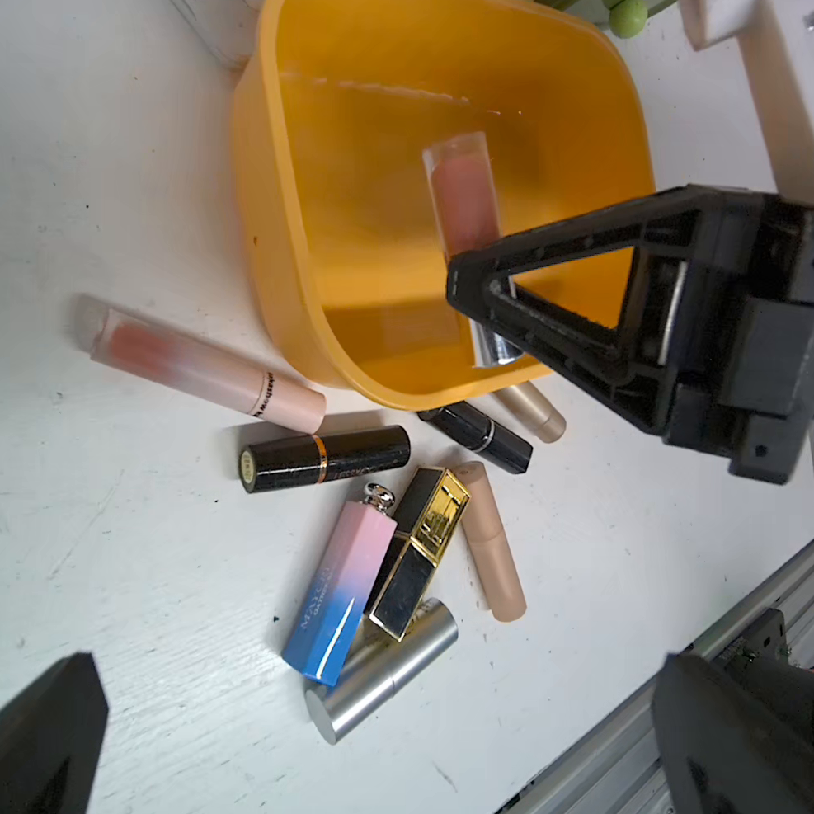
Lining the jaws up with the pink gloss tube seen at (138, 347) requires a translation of 4 inches to the left and 0 inches up.
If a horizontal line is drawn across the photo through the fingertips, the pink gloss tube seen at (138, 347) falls above it.
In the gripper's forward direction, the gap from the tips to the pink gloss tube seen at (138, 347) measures 5 inches.
